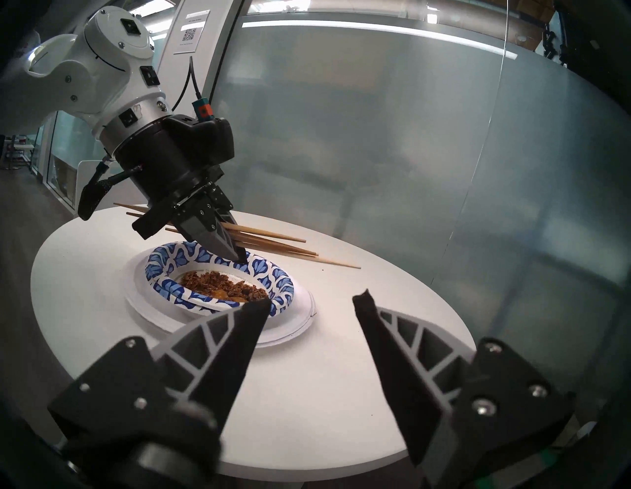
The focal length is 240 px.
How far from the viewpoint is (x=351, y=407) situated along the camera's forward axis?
21.9 cm

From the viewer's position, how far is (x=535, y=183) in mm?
738

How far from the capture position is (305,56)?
102.3cm

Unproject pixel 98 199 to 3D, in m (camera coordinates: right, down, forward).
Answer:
(-0.186, -0.034, 0.182)

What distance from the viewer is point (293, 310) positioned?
318mm

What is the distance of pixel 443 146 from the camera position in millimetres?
856

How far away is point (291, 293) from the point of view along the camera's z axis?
298 millimetres

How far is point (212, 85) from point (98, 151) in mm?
1419

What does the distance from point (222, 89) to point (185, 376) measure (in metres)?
1.488

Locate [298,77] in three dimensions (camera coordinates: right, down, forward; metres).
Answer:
(-0.066, -0.741, 1.047)

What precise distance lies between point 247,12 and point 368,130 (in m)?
1.053

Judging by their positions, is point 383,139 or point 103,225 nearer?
point 103,225

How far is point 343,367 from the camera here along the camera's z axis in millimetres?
273

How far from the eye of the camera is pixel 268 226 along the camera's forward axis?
83.4 centimetres

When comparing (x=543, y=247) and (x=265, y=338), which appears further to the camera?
(x=543, y=247)

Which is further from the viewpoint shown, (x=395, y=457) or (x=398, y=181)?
(x=398, y=181)

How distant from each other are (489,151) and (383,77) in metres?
0.505

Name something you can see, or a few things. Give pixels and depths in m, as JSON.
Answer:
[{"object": "blue-and-white petal-rim plate", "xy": [273, 277], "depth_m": 0.352}]
